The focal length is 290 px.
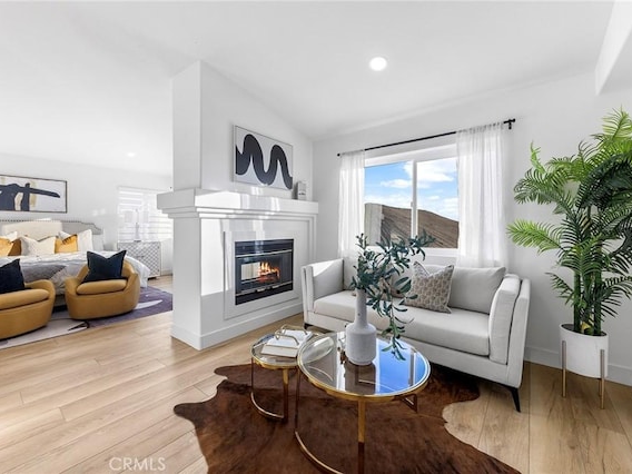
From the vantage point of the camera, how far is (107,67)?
2.81 m

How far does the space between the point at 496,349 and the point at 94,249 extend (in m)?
6.25

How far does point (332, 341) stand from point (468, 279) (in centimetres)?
142

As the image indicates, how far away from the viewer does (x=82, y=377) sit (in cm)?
213

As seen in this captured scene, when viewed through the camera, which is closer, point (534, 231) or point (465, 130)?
point (534, 231)

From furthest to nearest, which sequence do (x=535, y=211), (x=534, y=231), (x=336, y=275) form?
(x=336, y=275), (x=535, y=211), (x=534, y=231)

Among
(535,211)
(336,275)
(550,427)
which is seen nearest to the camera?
(550,427)

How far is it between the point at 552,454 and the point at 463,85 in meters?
2.77

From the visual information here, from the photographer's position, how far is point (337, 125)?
3592 millimetres

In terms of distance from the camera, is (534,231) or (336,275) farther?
(336,275)

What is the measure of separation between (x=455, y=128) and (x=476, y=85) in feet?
1.35

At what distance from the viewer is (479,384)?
2104 mm

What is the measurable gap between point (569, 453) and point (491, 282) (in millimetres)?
1211

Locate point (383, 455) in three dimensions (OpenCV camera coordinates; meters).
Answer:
(0.34, 1.09, 1.43)

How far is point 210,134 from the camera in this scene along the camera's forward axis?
9.00 ft

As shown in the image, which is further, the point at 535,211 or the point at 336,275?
the point at 336,275

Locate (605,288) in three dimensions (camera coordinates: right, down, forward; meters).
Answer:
(1.89, 0.34, 1.86)

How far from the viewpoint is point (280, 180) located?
3.53 meters

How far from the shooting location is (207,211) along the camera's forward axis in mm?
2653

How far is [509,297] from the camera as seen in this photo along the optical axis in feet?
6.01

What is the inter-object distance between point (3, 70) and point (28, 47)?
0.61 metres

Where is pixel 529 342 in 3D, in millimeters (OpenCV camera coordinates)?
(1867, 922, 2505)

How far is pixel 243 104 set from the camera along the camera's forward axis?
3.05m
